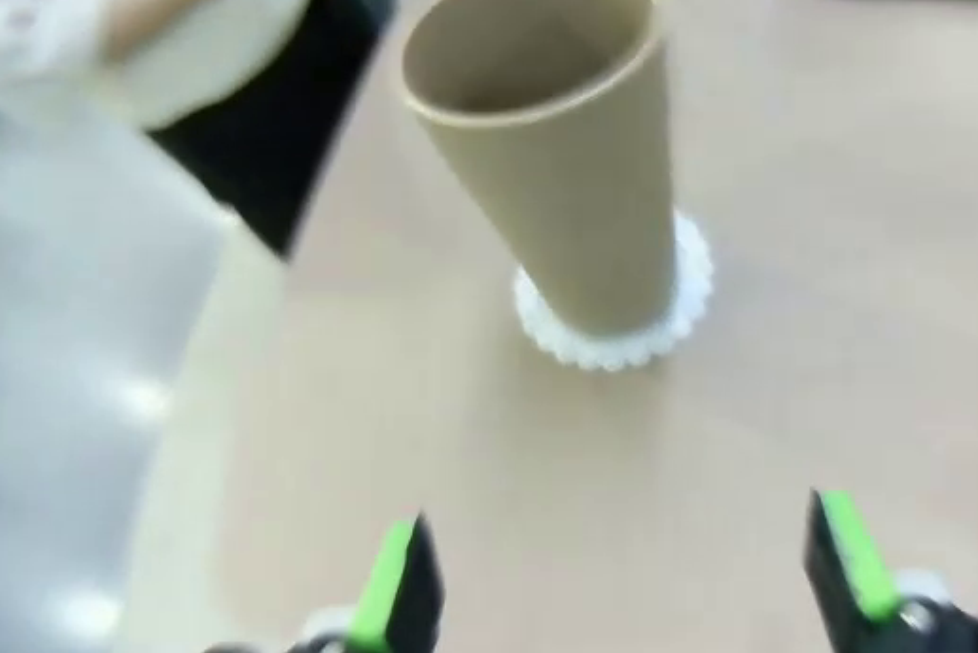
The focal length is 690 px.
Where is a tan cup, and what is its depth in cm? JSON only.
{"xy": [534, 70], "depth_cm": 26.2}
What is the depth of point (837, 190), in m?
0.336
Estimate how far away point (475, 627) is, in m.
0.269
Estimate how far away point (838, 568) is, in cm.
10.7
